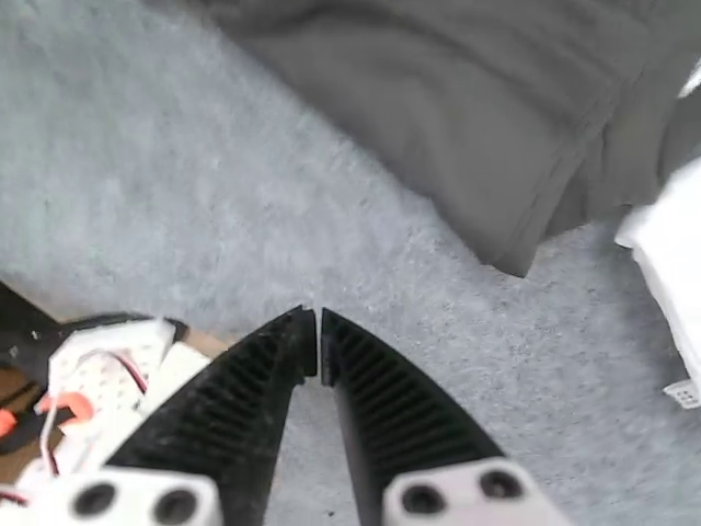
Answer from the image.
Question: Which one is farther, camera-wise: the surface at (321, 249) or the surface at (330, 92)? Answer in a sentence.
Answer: Of the pair the surface at (321, 249) and the surface at (330, 92), the one farther out is the surface at (321, 249).

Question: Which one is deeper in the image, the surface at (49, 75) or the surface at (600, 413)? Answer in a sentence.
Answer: Of the two, the surface at (600, 413) and the surface at (49, 75), the farther is the surface at (600, 413).

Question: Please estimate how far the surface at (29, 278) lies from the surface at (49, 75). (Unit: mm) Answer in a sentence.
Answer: The segment joining the surface at (29, 278) and the surface at (49, 75) has a length of 92mm.

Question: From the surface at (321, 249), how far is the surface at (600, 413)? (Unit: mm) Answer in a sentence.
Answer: Measured point to point, the surface at (321, 249) and the surface at (600, 413) are 168mm apart.

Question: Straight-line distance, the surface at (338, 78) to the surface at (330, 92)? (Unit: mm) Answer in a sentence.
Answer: The straight-line distance between the surface at (338, 78) and the surface at (330, 92) is 6mm.

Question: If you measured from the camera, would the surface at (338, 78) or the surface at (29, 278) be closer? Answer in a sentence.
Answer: Depth-wise, of the surface at (338, 78) and the surface at (29, 278), the nearer is the surface at (338, 78).

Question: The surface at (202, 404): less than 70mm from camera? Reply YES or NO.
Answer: NO

